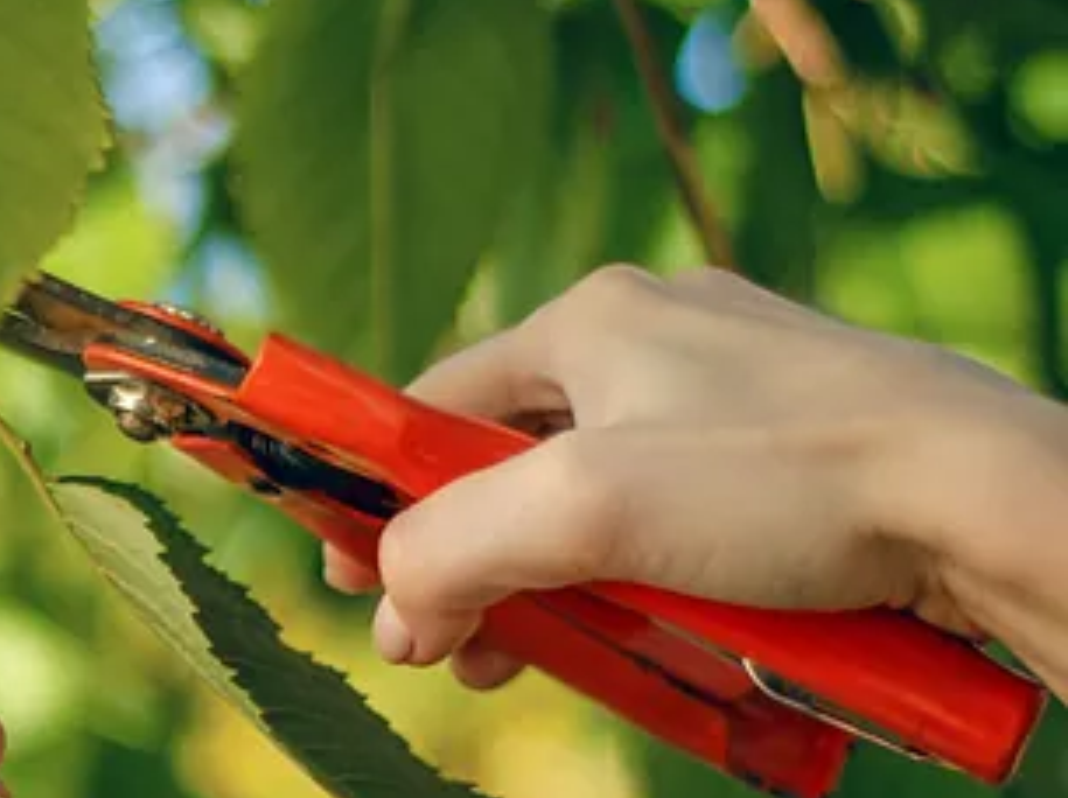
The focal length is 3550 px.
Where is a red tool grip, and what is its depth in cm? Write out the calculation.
Position in the image: (782, 645)
Edge pixels: (243, 386), (1020, 750)
Span in pixels = sqrt((1020 - 243)**2 + (750 - 386)**2) = 858 px
True span ~ 13.3 cm
Depth = focal length * true span / span in pixels = 3550 * 13.3 / 858 = 55.0 cm
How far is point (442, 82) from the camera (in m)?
0.662
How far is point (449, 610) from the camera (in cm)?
55.6
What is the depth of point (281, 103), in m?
0.662
